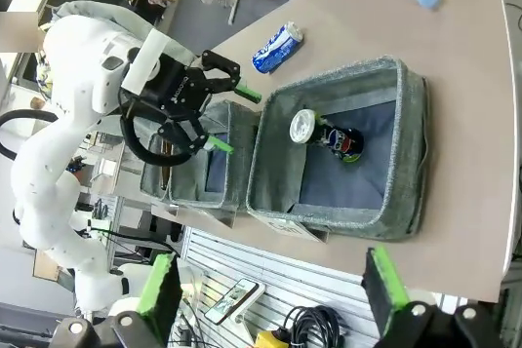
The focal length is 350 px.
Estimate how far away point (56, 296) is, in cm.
523.3
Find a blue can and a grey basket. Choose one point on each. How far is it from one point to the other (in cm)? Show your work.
Blue can: at (286, 41), depth ≈ 71.8 cm
Grey basket: at (370, 83), depth ≈ 50.4 cm
Gap across the image ≈ 17.7 cm
Depth gap = 71.8 - 50.4 = 21.4 cm
Straight-line distance = √(gap across the image² + depth gap²) = √(17.7² + 21.4²) = 27.8 cm
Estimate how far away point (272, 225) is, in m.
0.613
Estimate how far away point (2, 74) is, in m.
4.467
